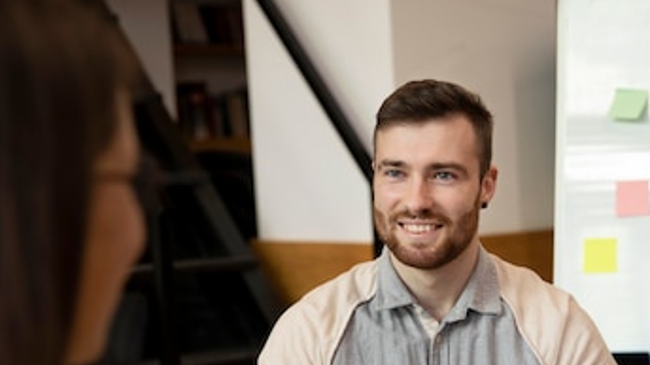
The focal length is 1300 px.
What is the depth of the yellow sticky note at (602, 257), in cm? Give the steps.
Endpoints: (599, 237), (599, 273)
Physical size ~ 9.7 cm
Size in the image = 273 - 237 = 36 px
Depth = focal length * physical size / size in the image = 1300 * 9.7 / 36 = 350.3 cm
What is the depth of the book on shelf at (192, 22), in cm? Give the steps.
Endpoints: (183, 1), (193, 43)
Physical size ~ 23.1 cm
Size in the image = sqrt((193 - 183)**2 + (43 - 1)**2) = 43 px
Depth = focal length * physical size / size in the image = 1300 * 23.1 / 43 = 698.4 cm
